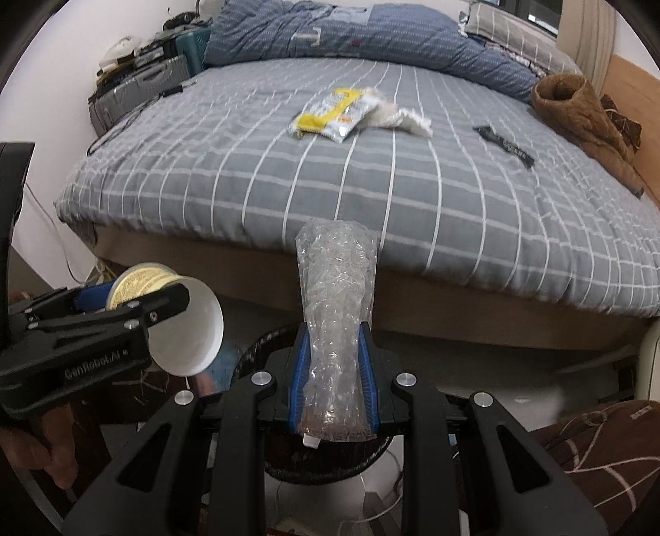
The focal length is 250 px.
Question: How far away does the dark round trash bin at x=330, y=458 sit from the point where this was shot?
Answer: I'd estimate 31.7 cm.

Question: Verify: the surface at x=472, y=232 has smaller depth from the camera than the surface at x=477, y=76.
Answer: yes

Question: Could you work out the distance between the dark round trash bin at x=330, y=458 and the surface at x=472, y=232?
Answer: The distance is about 37.2 cm.

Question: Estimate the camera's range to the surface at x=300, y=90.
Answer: 42.9 cm or so.

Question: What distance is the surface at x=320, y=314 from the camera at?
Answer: Roughly 12.2 cm.

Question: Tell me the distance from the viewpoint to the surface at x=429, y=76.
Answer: Its depth is about 64.5 cm.

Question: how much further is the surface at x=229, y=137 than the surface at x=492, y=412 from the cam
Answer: That's about 24.0 cm.

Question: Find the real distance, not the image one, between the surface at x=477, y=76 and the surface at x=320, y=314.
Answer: The distance is about 110.0 cm.

